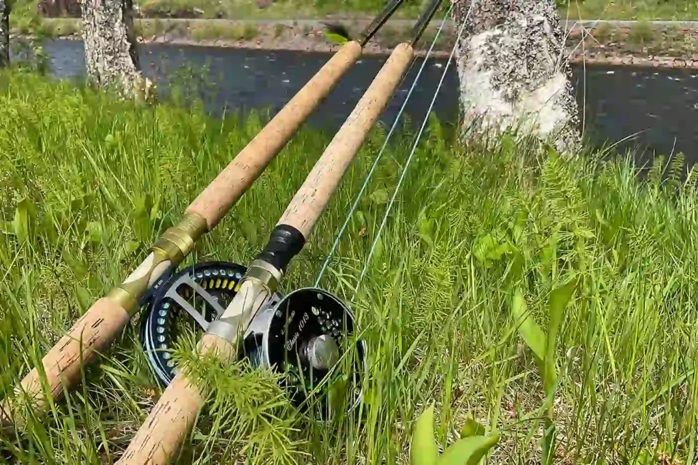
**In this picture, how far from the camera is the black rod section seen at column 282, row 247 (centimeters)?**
Maybe 96.2 cm.

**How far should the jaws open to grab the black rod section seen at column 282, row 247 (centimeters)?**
Maybe 3.0 cm.

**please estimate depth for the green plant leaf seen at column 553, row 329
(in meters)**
Roughly 0.813 m from the viewpoint.

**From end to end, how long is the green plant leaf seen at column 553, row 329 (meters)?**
It's about 0.091 m long.

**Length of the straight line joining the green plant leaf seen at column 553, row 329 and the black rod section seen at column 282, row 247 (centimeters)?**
roughly 28.2 cm

